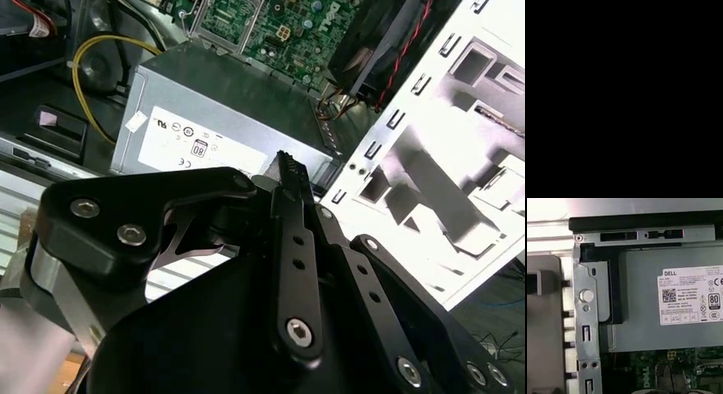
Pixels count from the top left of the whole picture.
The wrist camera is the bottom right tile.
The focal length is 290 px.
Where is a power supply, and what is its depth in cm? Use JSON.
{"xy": [697, 299], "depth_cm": 22.1}
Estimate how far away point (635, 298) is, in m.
0.219
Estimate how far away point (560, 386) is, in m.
0.367
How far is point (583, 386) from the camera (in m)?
0.203
